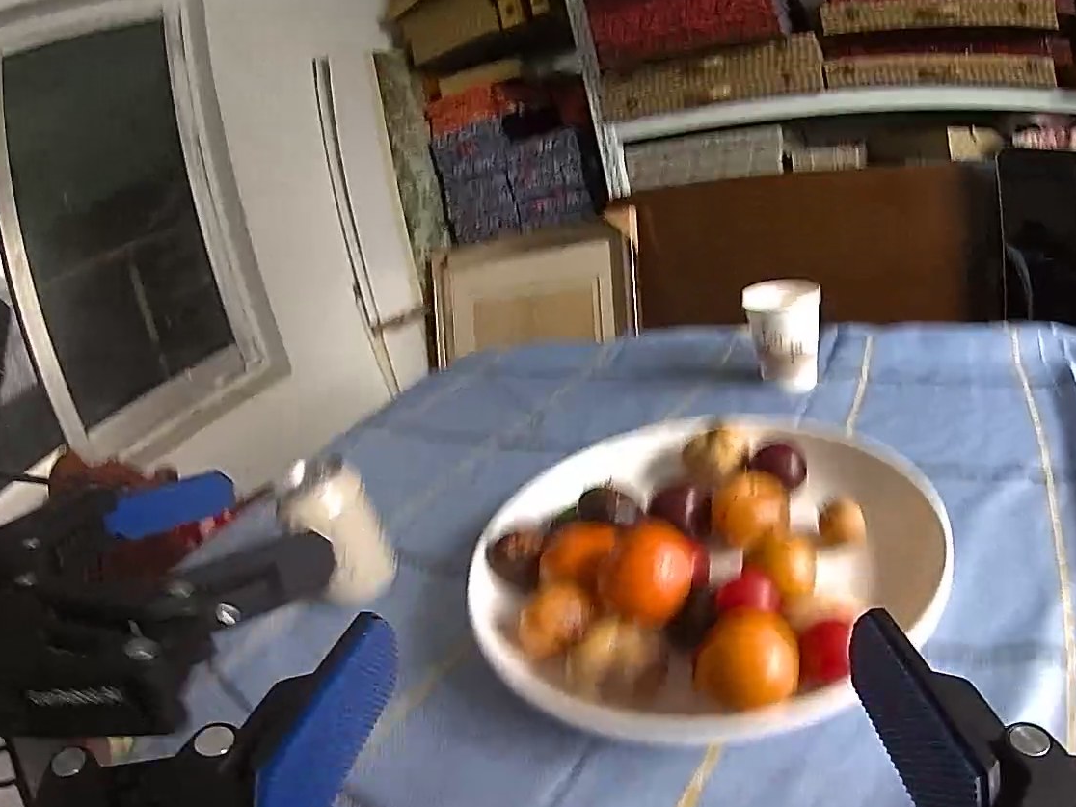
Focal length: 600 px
Q: If you faced the camera, which of your ears, right or left, would be nearer to the white paper cup?
A: Left.
Q: If a grasp were aimed at the exact centre of this view, on which side of the gripper would the white paper cup be, right or left?
A: Right.
Q: A person stands in front of the camera, facing it. Which of their hands, left or right, is nearer to the white bowl at (x=902, y=529)?
A: Left.
